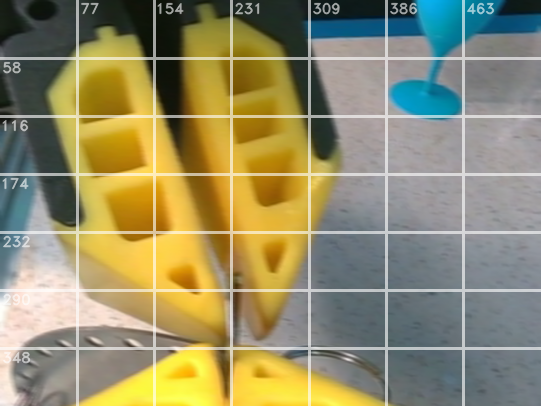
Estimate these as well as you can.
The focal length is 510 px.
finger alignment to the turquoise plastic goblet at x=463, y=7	0.21 metres right, 0.02 metres up.
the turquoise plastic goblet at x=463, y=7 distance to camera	0.44 metres.
